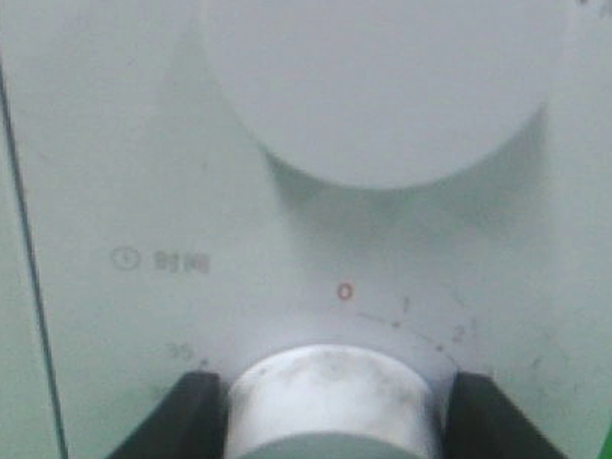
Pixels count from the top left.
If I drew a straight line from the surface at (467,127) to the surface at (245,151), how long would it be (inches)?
roughly 1.3 inches

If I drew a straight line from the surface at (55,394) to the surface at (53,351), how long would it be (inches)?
roughly 0.4 inches

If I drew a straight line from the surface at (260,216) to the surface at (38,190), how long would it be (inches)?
roughly 1.2 inches

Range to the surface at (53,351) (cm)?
roughly 12.2 centimeters

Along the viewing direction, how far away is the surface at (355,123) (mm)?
roughly 80 millimeters

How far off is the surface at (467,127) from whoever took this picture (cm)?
roughly 7.9 centimeters

